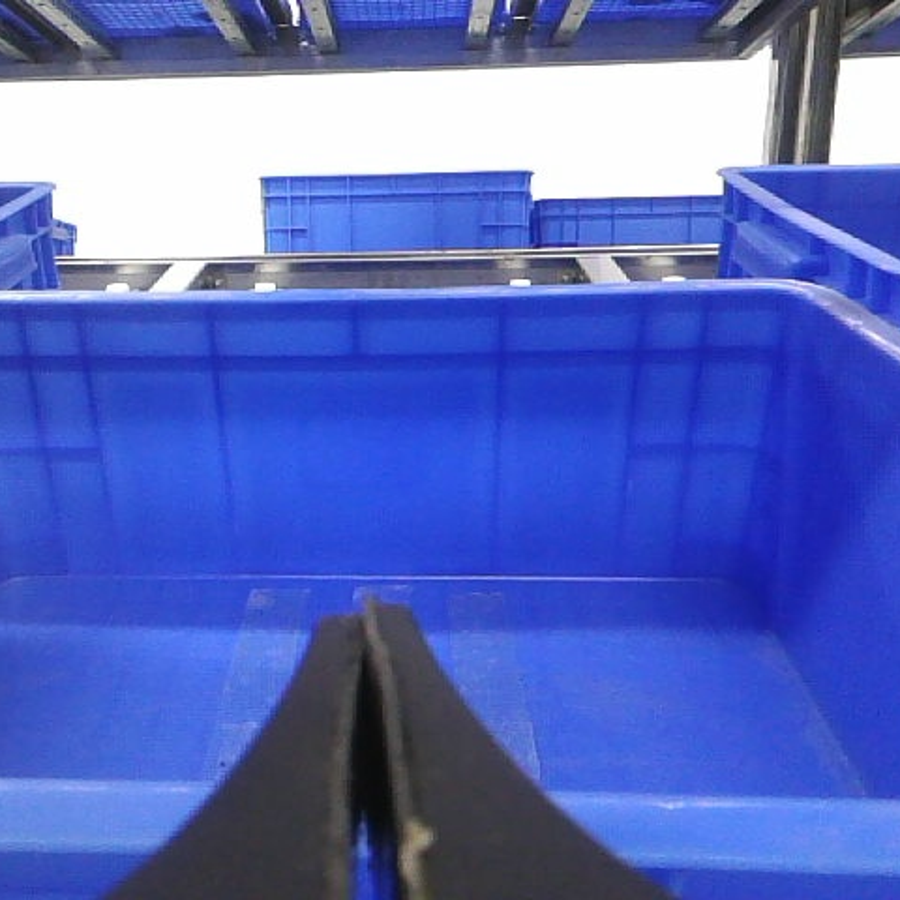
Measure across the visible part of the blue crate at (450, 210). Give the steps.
True size ≈ 38.6 cm
Opposite edges: (265, 215), (529, 209)
Size in the image = √((529 - 265)² + (215 - 209)²) = 264 px
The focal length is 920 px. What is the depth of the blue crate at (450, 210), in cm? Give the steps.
Distance from the camera = focal length · true size / size in the image = 920 · 38.6 / 264 = 134.5 cm
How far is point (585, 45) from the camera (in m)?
1.741
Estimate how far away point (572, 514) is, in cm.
46.0
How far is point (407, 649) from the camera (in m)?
0.101
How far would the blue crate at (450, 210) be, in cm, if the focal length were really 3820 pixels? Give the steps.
Distance from the camera = focal length · true size / size in the image = 3820 · 38.6 / 264 = 558.5 cm
